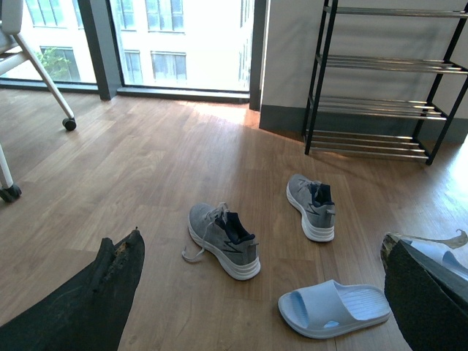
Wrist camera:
- I'd like to know the width of the sneaker located at 311,197.
- The sneaker located at 311,197: about 10 cm.
- Is the rack nearer to the camera than the sneaker located at 311,197, or the other way round?
- Should be the sneaker.
- What is the Euclidean distance between the rack located at 408,146 and the white sole located at 317,234?
- Straight line: 76 cm.
